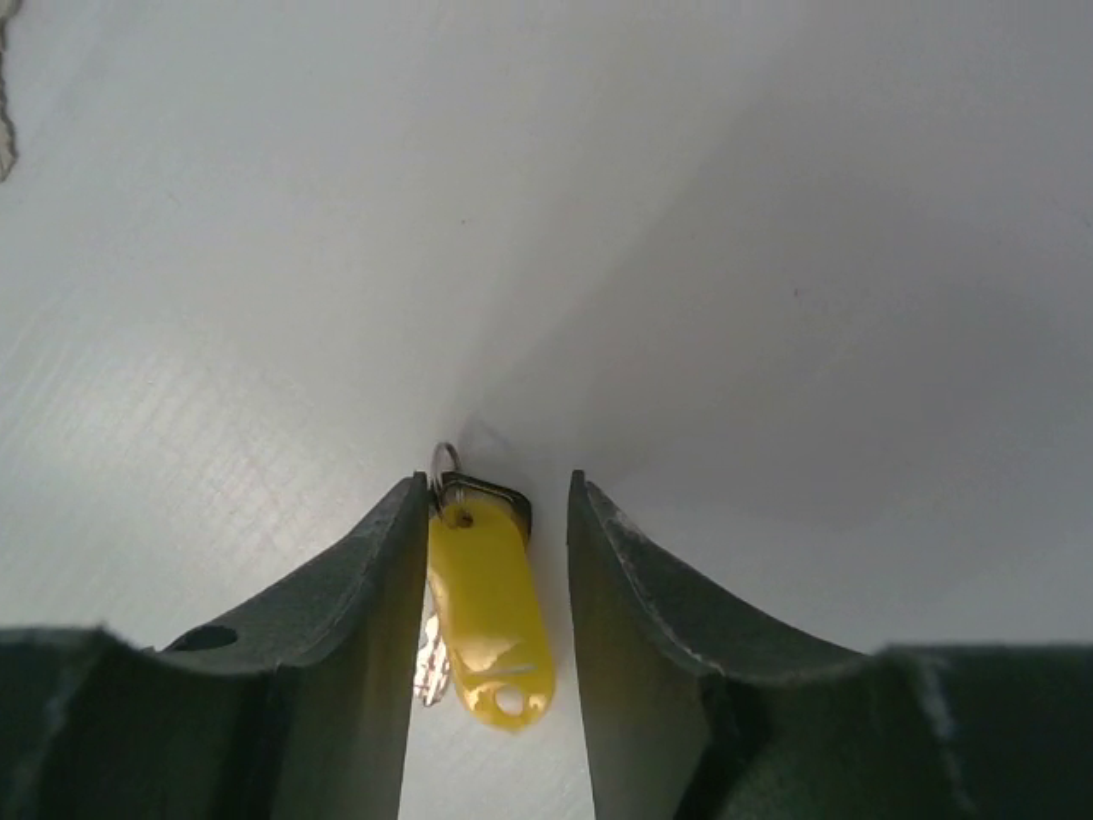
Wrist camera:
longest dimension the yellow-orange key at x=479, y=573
close to 0.052 m

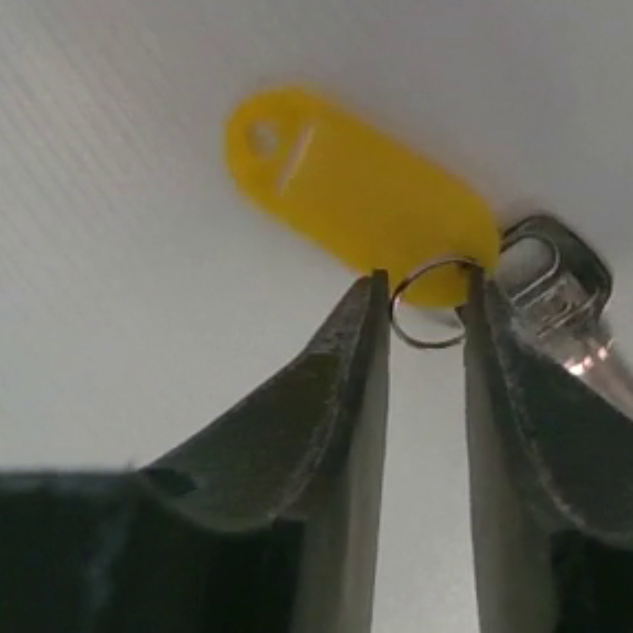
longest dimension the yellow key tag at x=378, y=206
close to 0.044 m

